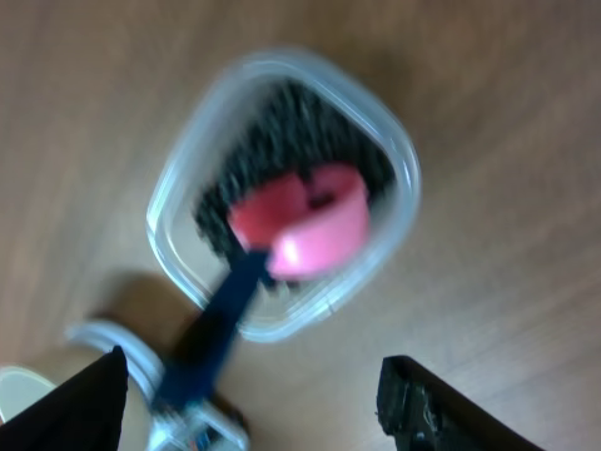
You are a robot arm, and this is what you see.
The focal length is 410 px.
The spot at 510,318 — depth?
10.7 inches
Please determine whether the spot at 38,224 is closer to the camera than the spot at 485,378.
no
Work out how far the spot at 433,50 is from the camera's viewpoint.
8.9 inches
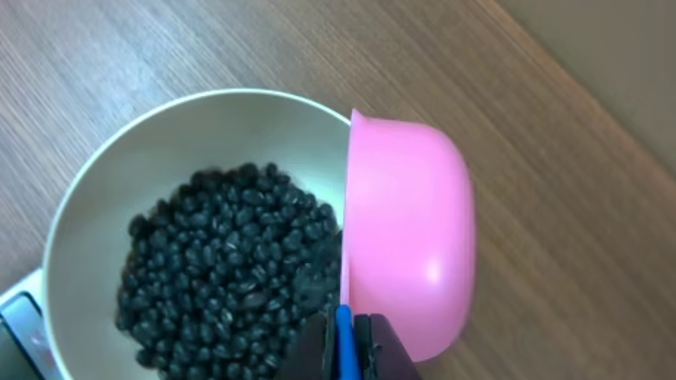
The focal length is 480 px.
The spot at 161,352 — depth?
9.5 inches
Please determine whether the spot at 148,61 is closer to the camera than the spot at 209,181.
no
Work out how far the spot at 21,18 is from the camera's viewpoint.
13.5 inches
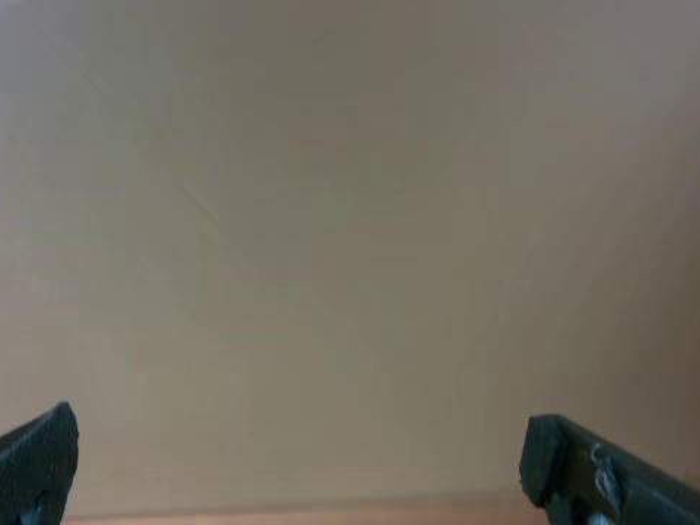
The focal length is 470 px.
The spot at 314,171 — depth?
18.6 inches
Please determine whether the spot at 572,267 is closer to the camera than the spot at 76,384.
yes
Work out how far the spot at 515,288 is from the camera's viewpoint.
20.2 inches
